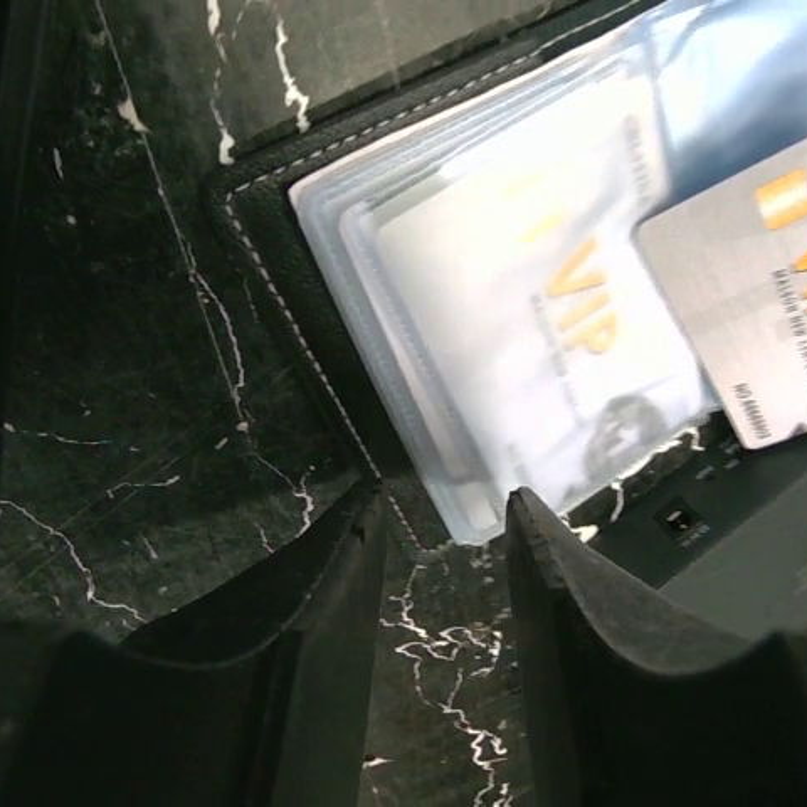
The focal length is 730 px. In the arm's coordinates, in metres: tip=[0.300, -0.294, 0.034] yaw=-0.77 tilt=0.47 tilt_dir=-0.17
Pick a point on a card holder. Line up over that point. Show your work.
Card holder: pixel (246, 189)
Spot straight below the gripper: (432, 480)
Error right in the image ≈ -0.028 m
Error up in the image ≈ 0.062 m
Image right, in the arm's axes = (cos(yaw), sin(yaw)) = (cos(-0.77), sin(-0.77)) = (0.718, -0.696)
Image up, in the arm's axes = (-sin(yaw), cos(yaw)) = (0.696, 0.718)
Move = error right · image right + error up · image up = -0.028 · (0.718, -0.696) + 0.062 · (0.696, 0.718) = (0.023, 0.064) m
Target = tip + move = (0.300, -0.294) + (0.023, 0.064) = (0.323, -0.230) m
Distance to move = √(0.023² + 0.064²) = 0.068 m
Lined up to begin with (within 0.02 m)? 0.068 ≥ 0.02, so no
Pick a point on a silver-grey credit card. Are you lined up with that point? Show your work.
Silver-grey credit card: pixel (806, 256)
Spot straight below the gripper: (432, 480)
Error right in the image ≈ 0.076 m
Error up in the image ≈ 0.043 m
Image right, in the arm's axes = (cos(yaw), sin(yaw)) = (cos(-0.77), sin(-0.77)) = (0.718, -0.696)
Image up, in the arm's axes = (-sin(yaw), cos(yaw)) = (0.696, 0.718)
Move = error right · image right + error up · image up = 0.076 · (0.718, -0.696) + 0.043 · (0.696, 0.718) = (0.084, -0.022) m
Target = tip + move = (0.300, -0.294) + (0.084, -0.022) = (0.384, -0.316) m
Distance to move = √(0.084² + (-0.022)²) = 0.087 m
Lined up (within 0.02 m)? 0.087 ≥ 0.02, so no
